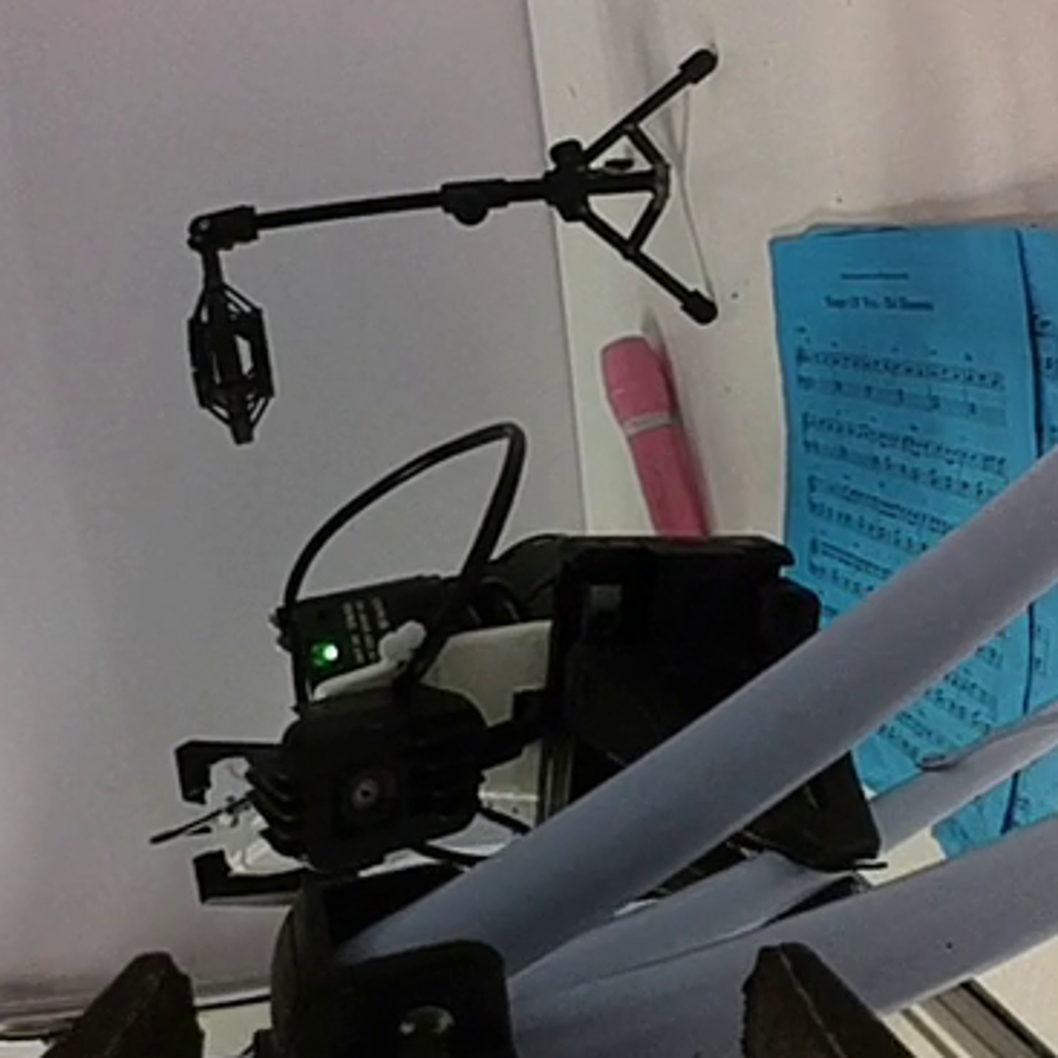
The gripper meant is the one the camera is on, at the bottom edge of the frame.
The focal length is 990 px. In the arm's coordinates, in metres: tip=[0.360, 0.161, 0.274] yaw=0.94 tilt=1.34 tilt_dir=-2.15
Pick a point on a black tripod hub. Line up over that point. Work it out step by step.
Black tripod hub: pixel (399, 1036)
Spot straight below the gripper: right of the picture
Gap right in the picture ≈ -0.005 m
Gap up in the picture ≈ -0.010 m
Picture right, in the arm's axes = (cos(yaw), sin(yaw)) = (cos(0.94), sin(0.94)) = (0.590, 0.808)
Picture up, in the arm's axes = (-sin(yaw), cos(yaw)) = (-0.808, 0.590)
Move = gap right × picture right + gap up × picture up = -0.005 × (0.590, 0.808) + (-0.010) × (-0.808, 0.590) = (0.005, -0.010) m
Goal = tip + move = (0.360, 0.161) + (0.005, -0.010) = (0.365, 0.151) m
Length of the move = √(0.005² + (-0.010)²) = 0.011 m
Lined up before moving (within 0.02 m)? 0.011 < 0.02, so yes
